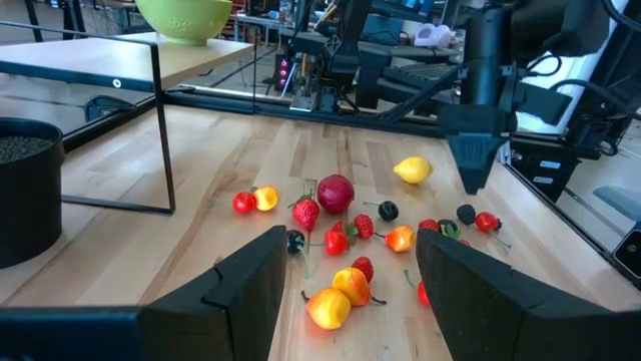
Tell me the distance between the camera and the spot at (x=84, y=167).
0.435 m.
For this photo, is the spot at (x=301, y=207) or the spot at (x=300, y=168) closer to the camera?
The spot at (x=301, y=207).
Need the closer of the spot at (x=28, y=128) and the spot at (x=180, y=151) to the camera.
The spot at (x=28, y=128).
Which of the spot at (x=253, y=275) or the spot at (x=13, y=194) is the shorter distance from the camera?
The spot at (x=253, y=275).
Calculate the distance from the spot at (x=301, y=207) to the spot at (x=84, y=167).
0.306 m.
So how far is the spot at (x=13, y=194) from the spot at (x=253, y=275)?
0.302 m.
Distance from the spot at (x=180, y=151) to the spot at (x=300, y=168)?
0.193 m.
